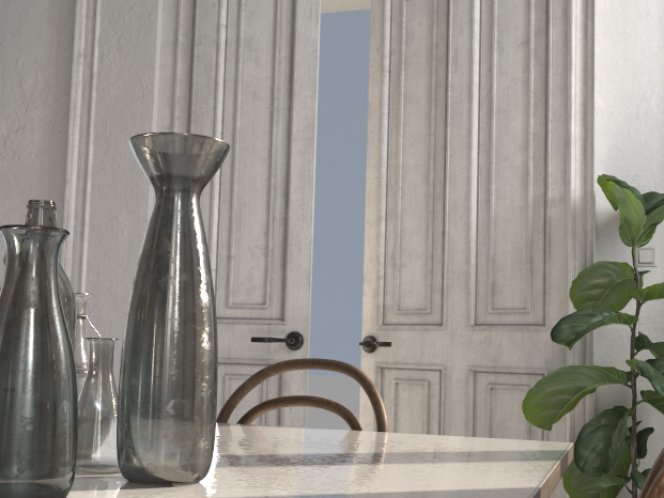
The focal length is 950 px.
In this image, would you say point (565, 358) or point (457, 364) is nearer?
point (565, 358)

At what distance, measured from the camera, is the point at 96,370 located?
1.12 meters

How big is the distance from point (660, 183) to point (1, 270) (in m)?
3.00

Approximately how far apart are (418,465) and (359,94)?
144 ft

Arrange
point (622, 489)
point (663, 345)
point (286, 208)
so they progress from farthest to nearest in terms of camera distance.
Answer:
point (286, 208), point (622, 489), point (663, 345)

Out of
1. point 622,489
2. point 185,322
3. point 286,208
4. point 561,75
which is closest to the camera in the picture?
point 185,322

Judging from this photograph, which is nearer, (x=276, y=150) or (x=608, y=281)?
(x=608, y=281)

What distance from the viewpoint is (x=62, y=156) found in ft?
14.8

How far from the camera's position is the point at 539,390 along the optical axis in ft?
11.4

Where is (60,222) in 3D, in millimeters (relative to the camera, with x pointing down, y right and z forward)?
(-123, -1280, 4463)

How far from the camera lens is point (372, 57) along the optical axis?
4526 millimetres

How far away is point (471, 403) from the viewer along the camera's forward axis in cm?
398

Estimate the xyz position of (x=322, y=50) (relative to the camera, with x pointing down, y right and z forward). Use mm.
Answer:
(-9145, -446, 43931)

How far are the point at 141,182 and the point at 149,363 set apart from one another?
3.44 m

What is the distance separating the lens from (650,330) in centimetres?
362

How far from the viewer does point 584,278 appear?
355cm

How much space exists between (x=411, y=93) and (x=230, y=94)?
0.83 metres

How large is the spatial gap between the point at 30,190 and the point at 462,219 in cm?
206

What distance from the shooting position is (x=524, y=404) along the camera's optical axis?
3494 mm

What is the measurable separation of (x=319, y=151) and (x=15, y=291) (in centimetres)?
4474

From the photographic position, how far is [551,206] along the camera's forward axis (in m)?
3.83

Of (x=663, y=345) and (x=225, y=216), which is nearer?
(x=663, y=345)

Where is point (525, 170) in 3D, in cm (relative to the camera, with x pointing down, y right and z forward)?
(-33, 80, 395)
